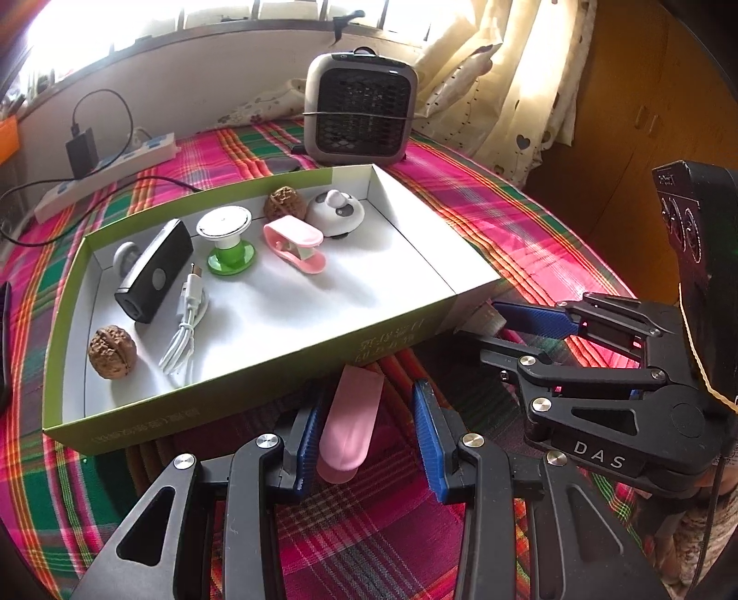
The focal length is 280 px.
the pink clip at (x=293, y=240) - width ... 26mm
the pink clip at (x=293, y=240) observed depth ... 152mm
